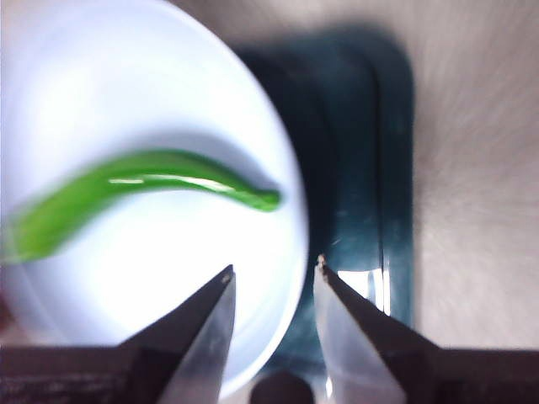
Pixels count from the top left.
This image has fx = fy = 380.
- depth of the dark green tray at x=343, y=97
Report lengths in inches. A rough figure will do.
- Approximately 6 inches
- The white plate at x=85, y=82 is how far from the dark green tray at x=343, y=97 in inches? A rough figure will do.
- Approximately 5 inches
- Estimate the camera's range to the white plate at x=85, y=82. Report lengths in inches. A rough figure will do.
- Approximately 8 inches
